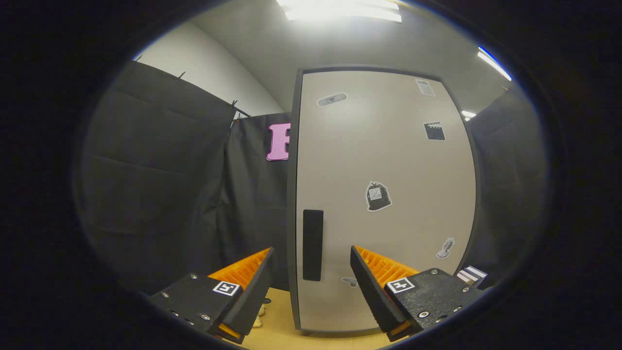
Input: please estimate depth for the spot at (192, 260)
Reply in plain English.
Output: 69.0 cm.
Input: please estimate depth for the spot at (286, 85)
Reply in plain English.
Output: 219.0 cm.
Input: please estimate depth for the spot at (416, 207)
Reply in plain English.
Output: 20.0 cm.
Input: please estimate depth for the spot at (274, 123)
Reply in plain English.
Output: 132.7 cm.
Input: please estimate depth for the spot at (196, 204)
Reply in plain English.
Output: 86.3 cm.
Input: please estimate depth for the spot at (333, 159)
Reply in plain English.
Output: 23.1 cm.
